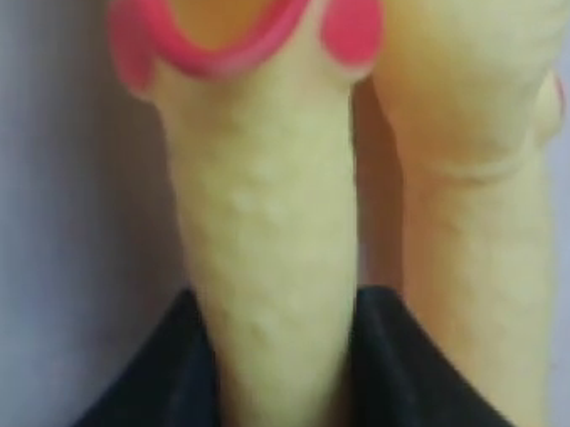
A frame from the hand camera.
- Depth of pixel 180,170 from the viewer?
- 9.6 centimeters
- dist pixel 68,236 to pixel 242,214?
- 4.5 centimeters
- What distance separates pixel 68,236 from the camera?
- 12.8 centimeters
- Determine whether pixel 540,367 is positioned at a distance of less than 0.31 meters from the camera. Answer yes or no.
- yes
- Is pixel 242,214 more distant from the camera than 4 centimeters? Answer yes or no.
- yes
